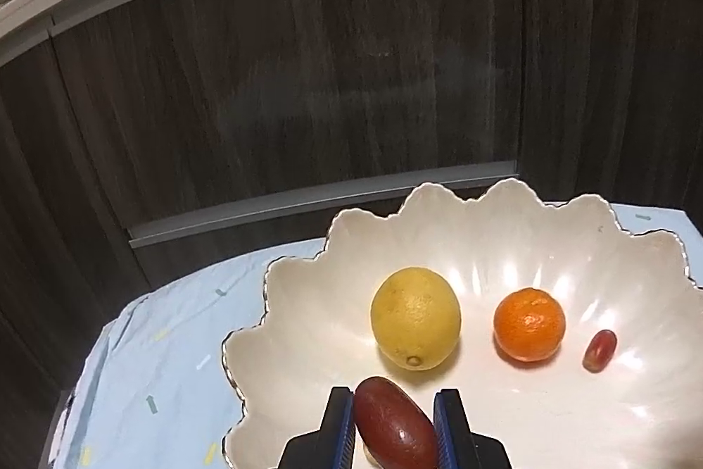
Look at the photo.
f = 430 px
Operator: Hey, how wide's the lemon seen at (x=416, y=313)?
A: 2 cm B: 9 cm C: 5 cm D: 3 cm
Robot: C
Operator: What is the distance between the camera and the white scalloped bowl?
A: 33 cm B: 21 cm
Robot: B
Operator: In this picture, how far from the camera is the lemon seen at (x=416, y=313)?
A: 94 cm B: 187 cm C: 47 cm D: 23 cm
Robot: D
